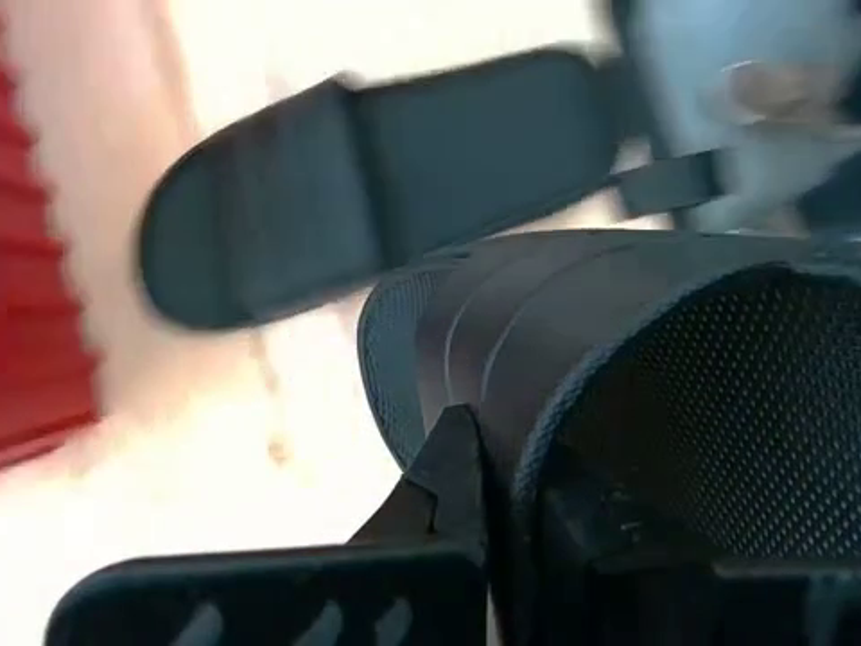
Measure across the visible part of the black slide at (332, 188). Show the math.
Actual span ≈ 24.7 cm
Edges: (140, 264), (604, 82)
Span in the image = sqrt((604 - 140)^2 + (264 - 82)^2) = 498 px
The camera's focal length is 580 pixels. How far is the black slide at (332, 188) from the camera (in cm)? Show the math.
Depth = focal length * actual span / span in the image = 580 * 24.7 / 498 = 28.8 cm
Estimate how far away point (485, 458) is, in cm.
8.6
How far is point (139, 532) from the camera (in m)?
0.324
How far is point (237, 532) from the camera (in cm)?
32.3
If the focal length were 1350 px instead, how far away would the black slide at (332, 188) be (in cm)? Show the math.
Depth = focal length * actual span / span in the image = 1350 * 24.7 / 498 = 67.0 cm
